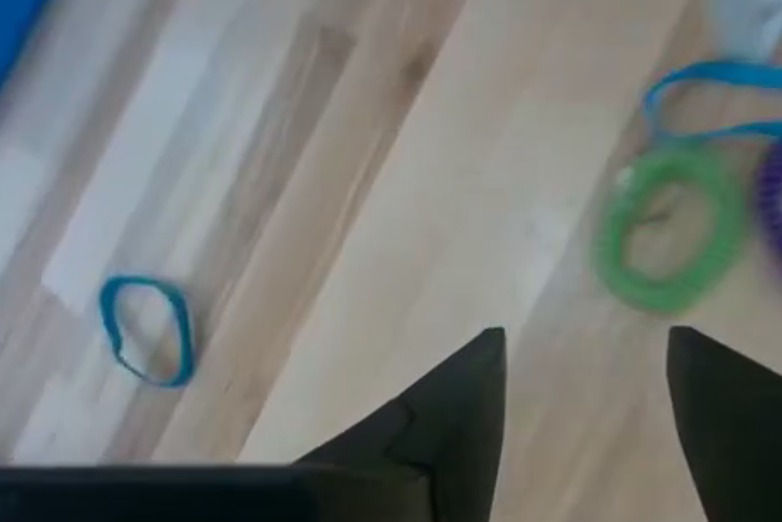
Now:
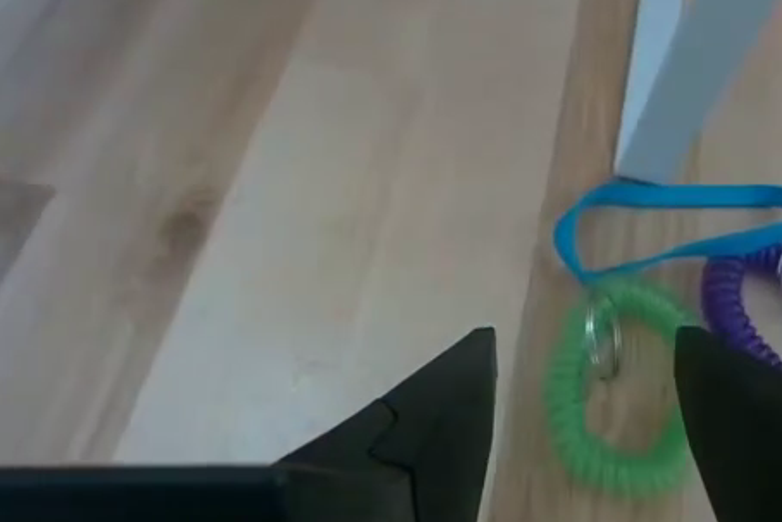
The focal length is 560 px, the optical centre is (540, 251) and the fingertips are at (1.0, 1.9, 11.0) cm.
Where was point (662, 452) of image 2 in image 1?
[684, 282]
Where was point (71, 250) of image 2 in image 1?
[360, 80]
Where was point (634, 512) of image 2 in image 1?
[647, 314]
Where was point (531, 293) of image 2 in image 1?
[617, 148]
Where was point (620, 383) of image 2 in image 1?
[662, 229]
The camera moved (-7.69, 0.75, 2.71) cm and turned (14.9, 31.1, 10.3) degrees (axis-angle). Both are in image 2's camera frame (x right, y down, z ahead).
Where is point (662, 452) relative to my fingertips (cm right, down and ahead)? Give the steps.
Match in image 1: (684, 282)
Lens distortion: small
Corrected for the turn = (684, 282) rotated by (-14.9, -31.1, -10.3) degrees = (389, 438)
Parallax in x = 389 - 662 = -273 px
Pixels from centre = 389 - 540 = -151 px
Depth = (focal length * move right - pixels from centre * move ahead) / parallax = (560 * (-7.69) - (-151) * 2.71) / (-273) = (-4306.4 - (-409.21)) / (-273) = -3897.19 / (-273) = 14.3 cm
Right of the camera = (x - centre x) * depth / focal length = (662 - 540) * 14.3 / 560 = 3.1 cm
Down from the camera = (y - centre y) * depth / focal length = (452 - 251) * 14.3 / 560 = 5.1 cm
From the fingertips = (right, down, depth) - fingertips = (3.1, 5.1, 14.3) - (1.0, 1.9, 11.0) = (2.1, 3.2, 3.3) cm
Is that point where the fingertips would close? no
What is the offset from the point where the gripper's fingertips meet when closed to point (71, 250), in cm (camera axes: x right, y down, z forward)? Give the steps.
Match in image 1: (360, 80)
Lens distortion: small
Corrected for the turn = (360, 80) rotated by (-14.9, -31.1, -10.3) degrees = (-109, 276)
Parallax in x = -109 - 71 = -180 px
Pixels from centre = -109 - 540 = -649 px
Depth = (focal length * move right - pixels from centre * move ahead) / parallax = (560 * (-7.69) - (-649) * 2.71) / (-180) = (-4306.4 - (-1758.79)) / (-180) = -2547.61 / (-180) = 14.2 cm
Right of the camera ≈ -12.1 cm
Down from the camera ≈ 0.0 cm
From the fingertips = (right, down, depth) - fingertips = (-12.1, 0.0, 14.2) - (1.0, 1.9, 11.0) = (-13.1, -1.9, 3.2) cm
Is that point where the fingertips would close? no
